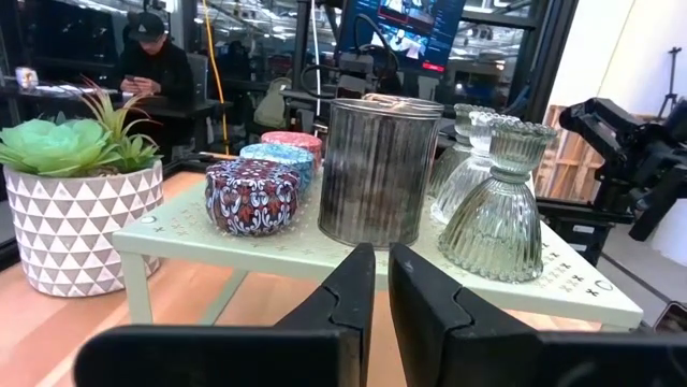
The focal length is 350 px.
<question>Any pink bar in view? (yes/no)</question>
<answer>no</answer>
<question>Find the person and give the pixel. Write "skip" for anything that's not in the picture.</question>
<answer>(156, 65)</answer>
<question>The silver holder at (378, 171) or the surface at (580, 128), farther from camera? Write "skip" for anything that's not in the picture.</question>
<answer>the surface at (580, 128)</answer>
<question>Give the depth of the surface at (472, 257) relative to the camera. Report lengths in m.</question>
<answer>0.217 metres</answer>
